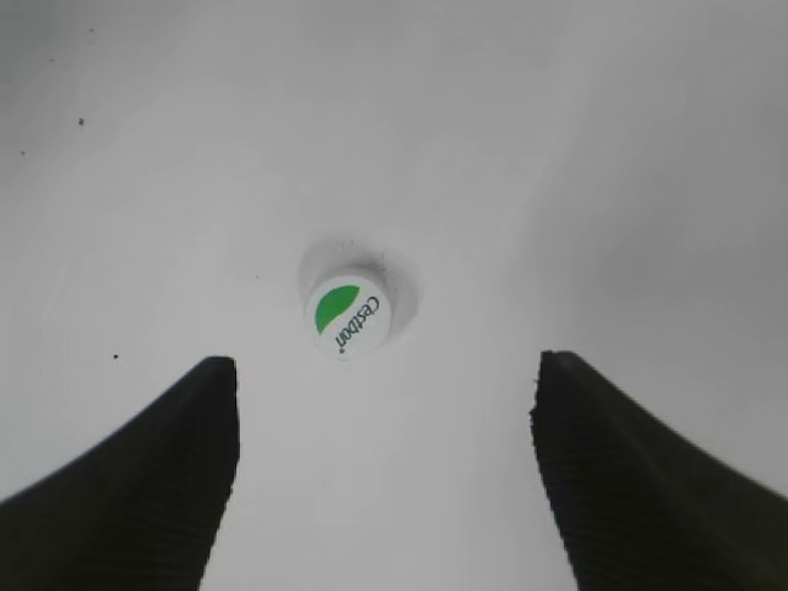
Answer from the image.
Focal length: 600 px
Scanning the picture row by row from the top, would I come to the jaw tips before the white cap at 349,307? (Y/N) N.
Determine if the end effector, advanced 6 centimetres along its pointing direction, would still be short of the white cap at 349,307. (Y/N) Y
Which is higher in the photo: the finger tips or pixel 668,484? The finger tips are higher in the photo.
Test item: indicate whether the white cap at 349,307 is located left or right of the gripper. The answer is left.
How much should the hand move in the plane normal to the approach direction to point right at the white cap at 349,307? The gripper should go 1.3 centimetres left and 2.2 centimetres down.
